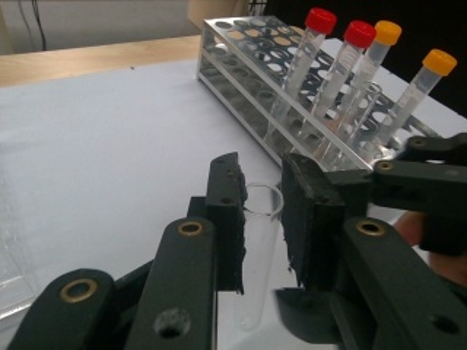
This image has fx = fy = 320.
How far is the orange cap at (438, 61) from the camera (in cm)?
23.7
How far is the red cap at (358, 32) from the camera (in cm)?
22.9
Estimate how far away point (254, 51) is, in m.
0.312
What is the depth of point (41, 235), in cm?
21.7
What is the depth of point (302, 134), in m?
0.273
